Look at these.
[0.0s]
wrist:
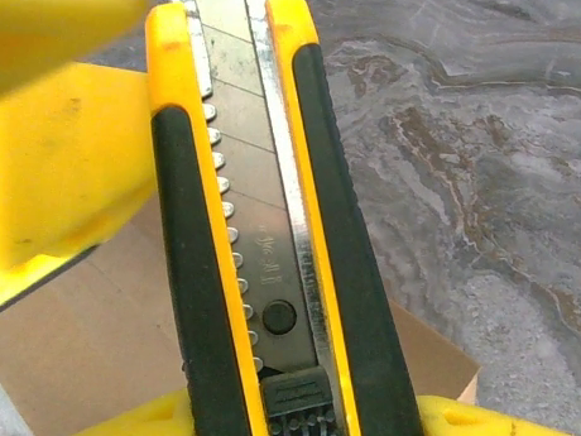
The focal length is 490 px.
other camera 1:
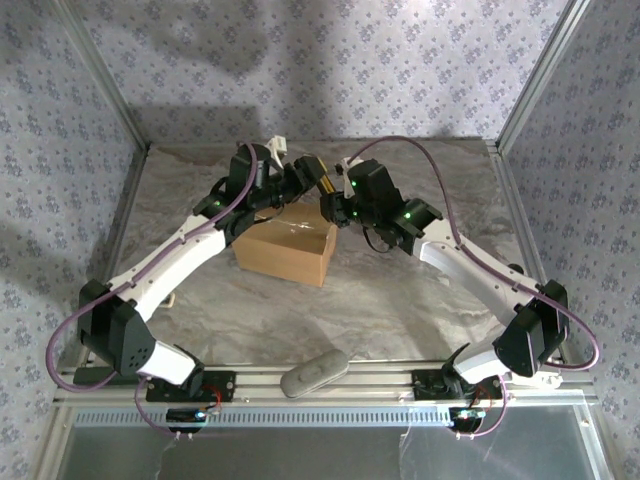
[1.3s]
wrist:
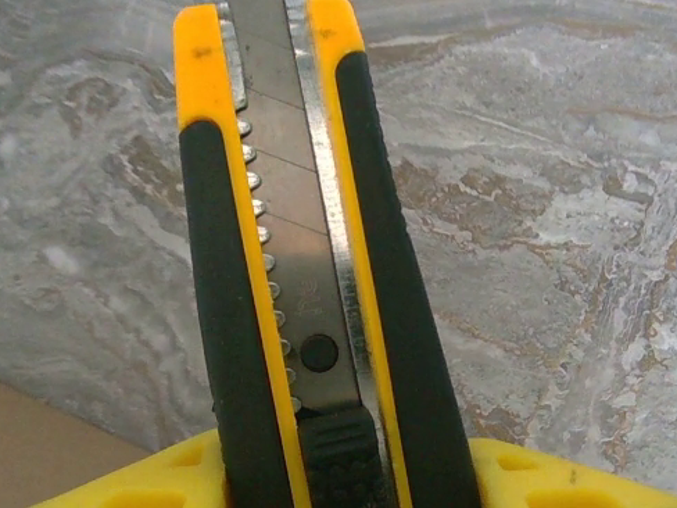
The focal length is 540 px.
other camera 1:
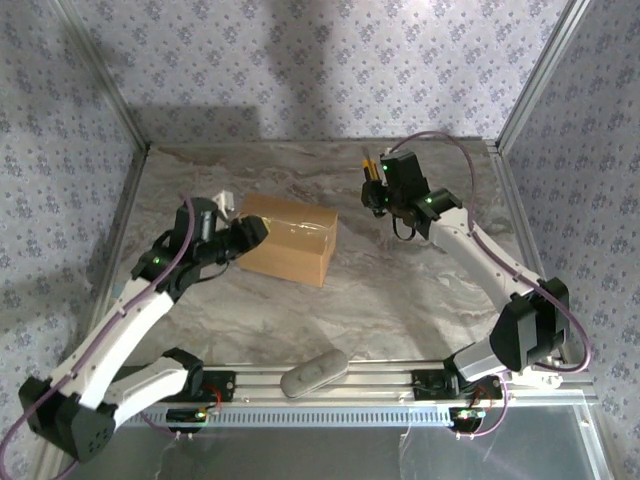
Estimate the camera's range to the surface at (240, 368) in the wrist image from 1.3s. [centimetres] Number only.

7.4

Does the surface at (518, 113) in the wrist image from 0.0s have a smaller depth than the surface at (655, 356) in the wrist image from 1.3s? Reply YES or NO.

NO

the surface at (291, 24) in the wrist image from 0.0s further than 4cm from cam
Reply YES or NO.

YES

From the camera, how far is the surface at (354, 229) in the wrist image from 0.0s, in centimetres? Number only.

7.9

